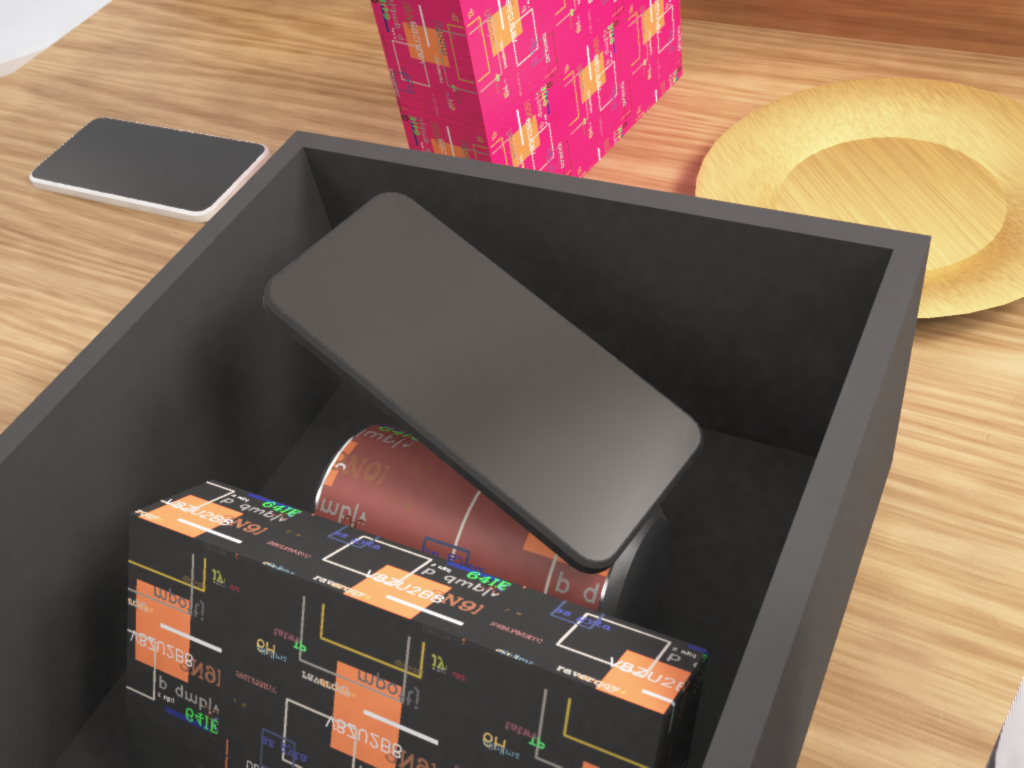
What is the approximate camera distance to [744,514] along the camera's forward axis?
0.426m

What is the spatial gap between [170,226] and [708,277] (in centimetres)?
36.6

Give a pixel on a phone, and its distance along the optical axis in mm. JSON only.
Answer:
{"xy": [487, 378], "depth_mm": 357}

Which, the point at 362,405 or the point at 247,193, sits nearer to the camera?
the point at 247,193

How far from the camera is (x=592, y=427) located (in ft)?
1.169

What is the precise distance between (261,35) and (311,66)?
0.234ft

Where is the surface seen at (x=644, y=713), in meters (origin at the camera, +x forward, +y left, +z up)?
(0.271, -0.034, -0.084)

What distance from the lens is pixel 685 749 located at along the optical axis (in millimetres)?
303

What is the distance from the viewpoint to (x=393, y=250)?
0.374m

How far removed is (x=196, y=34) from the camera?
0.793m

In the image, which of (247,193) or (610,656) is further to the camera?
(247,193)

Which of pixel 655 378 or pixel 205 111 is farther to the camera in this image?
pixel 205 111

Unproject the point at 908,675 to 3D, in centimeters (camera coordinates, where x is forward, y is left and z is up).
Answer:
(37.3, -14.0, -10.3)

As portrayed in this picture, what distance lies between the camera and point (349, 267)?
36.6cm

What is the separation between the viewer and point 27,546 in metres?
0.361

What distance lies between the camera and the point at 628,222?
392 millimetres

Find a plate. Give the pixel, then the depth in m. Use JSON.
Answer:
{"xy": [893, 175], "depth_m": 0.553}

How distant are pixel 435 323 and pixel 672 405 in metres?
0.087

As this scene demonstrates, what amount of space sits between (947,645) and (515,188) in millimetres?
230
